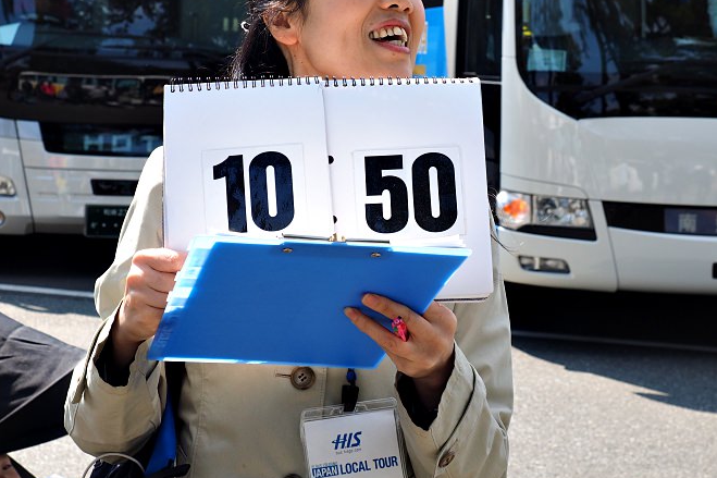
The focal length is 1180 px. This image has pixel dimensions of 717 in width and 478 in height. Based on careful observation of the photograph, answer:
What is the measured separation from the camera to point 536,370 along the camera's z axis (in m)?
6.40

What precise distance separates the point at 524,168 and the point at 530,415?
5.30 ft

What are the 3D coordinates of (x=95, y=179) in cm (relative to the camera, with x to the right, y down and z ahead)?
(-181, -41, 808)

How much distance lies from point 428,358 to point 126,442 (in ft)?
1.57

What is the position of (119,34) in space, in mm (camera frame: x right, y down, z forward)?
(-1667, -1424, 8151)

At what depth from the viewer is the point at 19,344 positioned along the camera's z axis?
8.32 feet

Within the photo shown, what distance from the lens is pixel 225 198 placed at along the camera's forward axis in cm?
156

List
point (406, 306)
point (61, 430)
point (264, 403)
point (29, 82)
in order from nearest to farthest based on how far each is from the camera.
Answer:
point (406, 306) < point (264, 403) < point (61, 430) < point (29, 82)

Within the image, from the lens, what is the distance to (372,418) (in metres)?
1.77

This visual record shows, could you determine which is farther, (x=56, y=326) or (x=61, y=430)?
(x=56, y=326)

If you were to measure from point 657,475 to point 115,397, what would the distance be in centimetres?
366

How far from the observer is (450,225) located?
1618 mm

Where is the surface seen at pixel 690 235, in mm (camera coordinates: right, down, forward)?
(1807, -20, 6532)

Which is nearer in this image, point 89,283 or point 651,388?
point 651,388

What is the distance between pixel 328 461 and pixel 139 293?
1.26 feet

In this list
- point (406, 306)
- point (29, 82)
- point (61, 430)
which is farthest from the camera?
point (29, 82)

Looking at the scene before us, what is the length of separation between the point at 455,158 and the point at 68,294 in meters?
6.58

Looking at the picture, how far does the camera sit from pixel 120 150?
8107 mm

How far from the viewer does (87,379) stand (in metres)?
1.68

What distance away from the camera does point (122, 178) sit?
810 centimetres

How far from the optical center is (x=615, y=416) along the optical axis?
18.5 ft

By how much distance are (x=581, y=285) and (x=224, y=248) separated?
219 inches

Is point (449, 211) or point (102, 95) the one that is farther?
point (102, 95)
